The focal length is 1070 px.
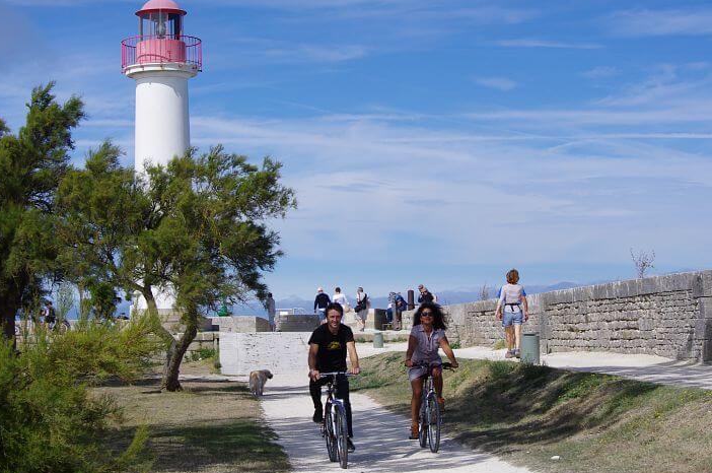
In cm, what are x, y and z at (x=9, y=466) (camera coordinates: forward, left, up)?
(775, 252, -167)

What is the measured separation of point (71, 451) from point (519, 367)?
35.4 ft

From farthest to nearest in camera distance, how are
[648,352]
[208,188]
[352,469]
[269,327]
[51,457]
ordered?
1. [269,327]
2. [208,188]
3. [648,352]
4. [352,469]
5. [51,457]

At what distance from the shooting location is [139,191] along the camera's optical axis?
22.4 m

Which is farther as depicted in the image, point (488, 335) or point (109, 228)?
point (488, 335)

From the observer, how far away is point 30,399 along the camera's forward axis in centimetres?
807

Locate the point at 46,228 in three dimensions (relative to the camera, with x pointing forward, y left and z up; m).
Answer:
(21.17, 6.14, 0.15)

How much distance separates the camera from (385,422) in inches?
638

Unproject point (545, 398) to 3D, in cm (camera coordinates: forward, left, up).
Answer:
(1525, -269, -230)

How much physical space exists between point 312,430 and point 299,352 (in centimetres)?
1423

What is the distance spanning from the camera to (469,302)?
106ft

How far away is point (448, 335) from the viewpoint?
33.6m

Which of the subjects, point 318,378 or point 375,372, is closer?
point 318,378

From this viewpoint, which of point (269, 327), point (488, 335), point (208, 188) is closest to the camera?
point (208, 188)

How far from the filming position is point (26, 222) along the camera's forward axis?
21.0 metres

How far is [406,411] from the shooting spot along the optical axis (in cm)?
1760

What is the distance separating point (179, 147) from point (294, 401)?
48.4 ft

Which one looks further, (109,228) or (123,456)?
(109,228)

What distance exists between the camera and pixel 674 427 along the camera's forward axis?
1118 centimetres

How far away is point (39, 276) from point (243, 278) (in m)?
4.39

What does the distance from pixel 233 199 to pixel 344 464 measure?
38.0 ft

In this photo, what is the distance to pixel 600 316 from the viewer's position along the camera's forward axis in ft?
69.9

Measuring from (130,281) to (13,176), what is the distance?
3183mm
